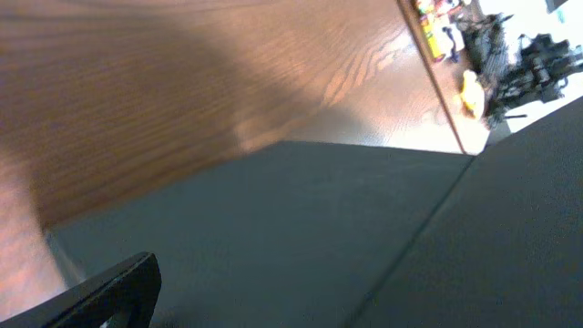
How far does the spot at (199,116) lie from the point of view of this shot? It's 13.6 in away.
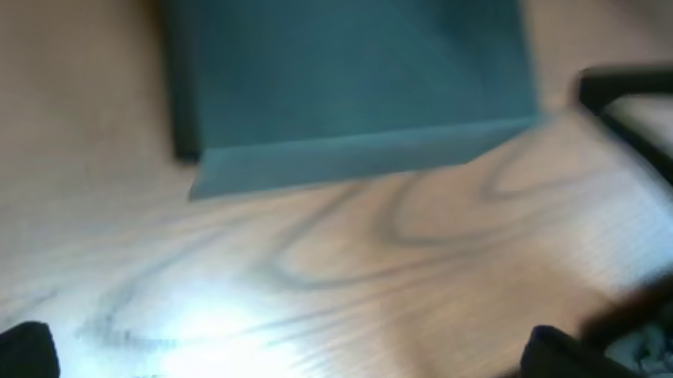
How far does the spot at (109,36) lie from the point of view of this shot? It's 11.6 in away.
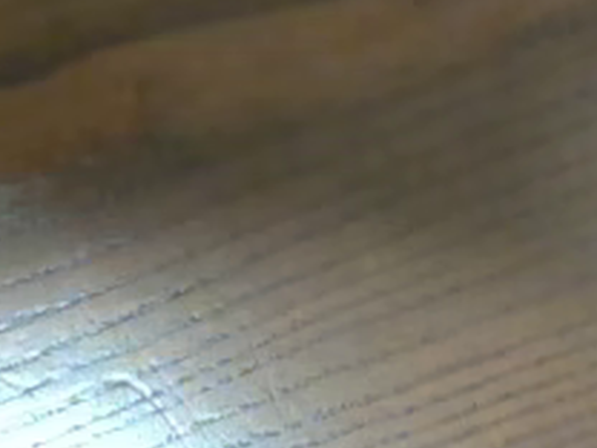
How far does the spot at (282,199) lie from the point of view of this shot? It's 5.9 in away.
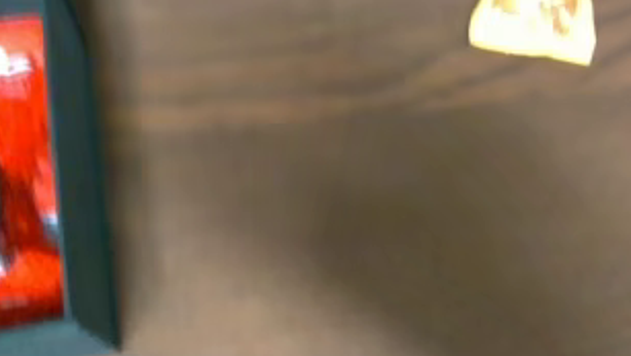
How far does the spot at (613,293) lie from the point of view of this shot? It's 13.4 in away.
